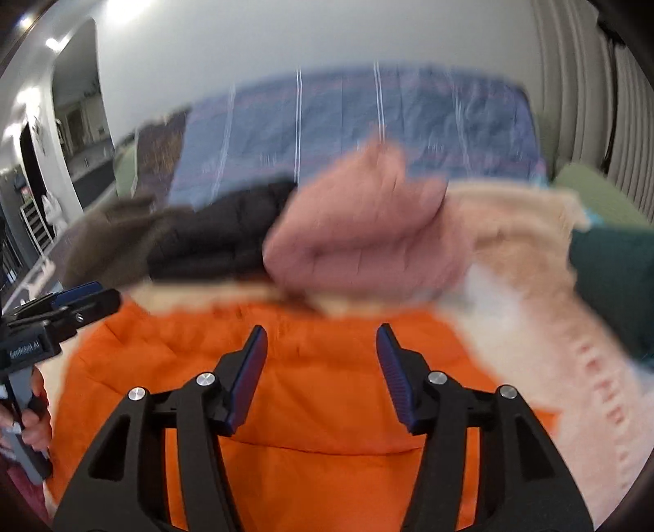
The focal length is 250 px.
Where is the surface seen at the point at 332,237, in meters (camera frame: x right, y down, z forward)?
(0.009, -0.028, 0.260)

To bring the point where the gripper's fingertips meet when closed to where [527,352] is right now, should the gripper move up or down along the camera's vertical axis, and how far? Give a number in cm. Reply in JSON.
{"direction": "down", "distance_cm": 4.7}

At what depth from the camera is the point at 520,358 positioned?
16.5cm

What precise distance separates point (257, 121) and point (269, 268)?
2.749 feet

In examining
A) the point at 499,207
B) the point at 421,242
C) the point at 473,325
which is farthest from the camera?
the point at 499,207

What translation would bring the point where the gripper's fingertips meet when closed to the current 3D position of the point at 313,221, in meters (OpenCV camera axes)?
(-0.012, -0.082, 0.133)

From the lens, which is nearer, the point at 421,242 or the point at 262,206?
the point at 421,242

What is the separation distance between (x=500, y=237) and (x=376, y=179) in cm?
33.4

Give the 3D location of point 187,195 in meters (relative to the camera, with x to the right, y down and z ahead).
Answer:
(-0.566, -0.284, 0.900)

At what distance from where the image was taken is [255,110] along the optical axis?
0.859 meters

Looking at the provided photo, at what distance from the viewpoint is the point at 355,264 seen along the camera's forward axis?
0.870ft

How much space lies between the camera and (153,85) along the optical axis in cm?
88.5

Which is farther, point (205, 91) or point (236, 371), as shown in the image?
point (205, 91)

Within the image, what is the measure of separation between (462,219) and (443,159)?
638mm

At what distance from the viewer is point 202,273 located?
32.3cm

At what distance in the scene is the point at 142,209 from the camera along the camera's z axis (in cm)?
37.8

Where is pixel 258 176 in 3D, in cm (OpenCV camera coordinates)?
(-24.7, -33.3, 88.4)

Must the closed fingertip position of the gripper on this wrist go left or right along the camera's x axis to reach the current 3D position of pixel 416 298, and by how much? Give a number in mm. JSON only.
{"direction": "right", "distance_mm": 94}

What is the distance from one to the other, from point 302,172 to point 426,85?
605 mm

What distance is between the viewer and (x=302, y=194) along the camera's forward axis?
302 millimetres

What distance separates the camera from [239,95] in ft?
2.825

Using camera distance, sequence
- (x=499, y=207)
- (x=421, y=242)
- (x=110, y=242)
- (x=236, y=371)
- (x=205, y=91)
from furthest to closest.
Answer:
1. (x=205, y=91)
2. (x=499, y=207)
3. (x=110, y=242)
4. (x=421, y=242)
5. (x=236, y=371)

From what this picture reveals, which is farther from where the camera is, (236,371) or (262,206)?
(262,206)

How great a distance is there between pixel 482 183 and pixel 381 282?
1.381ft

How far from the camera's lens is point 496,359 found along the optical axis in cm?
17.2

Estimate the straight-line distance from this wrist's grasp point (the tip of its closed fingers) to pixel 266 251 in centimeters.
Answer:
18.1

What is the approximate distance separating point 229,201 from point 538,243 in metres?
0.606
